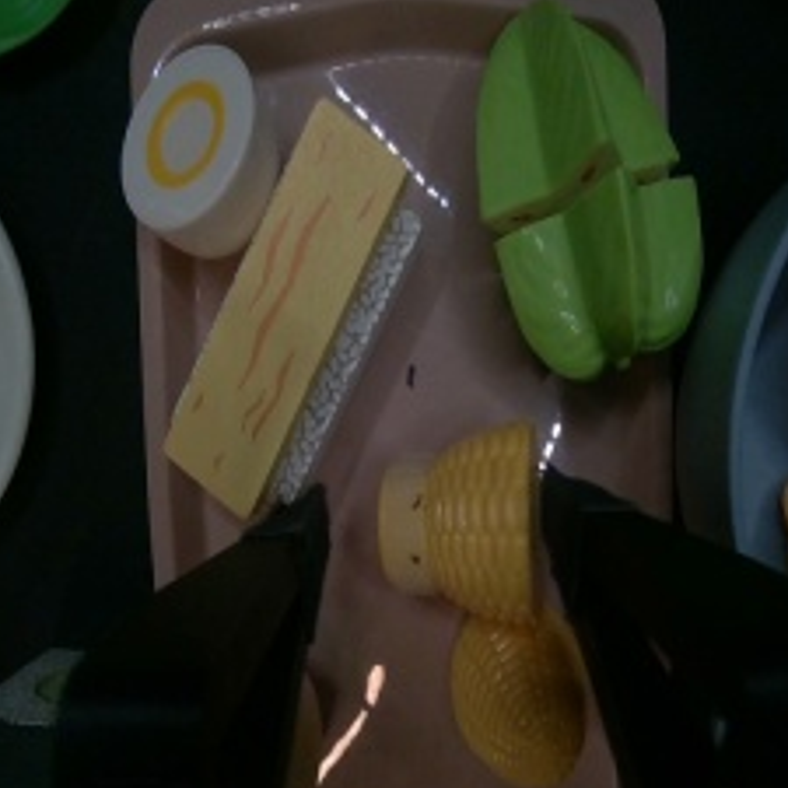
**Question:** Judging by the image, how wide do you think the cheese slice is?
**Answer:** Approximately 28 millimeters.

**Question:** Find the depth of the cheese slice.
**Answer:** The camera is 143 millimeters from the cheese slice.

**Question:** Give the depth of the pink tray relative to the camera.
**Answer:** The depth is 176 millimeters.

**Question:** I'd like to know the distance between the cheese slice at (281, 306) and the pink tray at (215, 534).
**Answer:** Just about 66 millimeters.

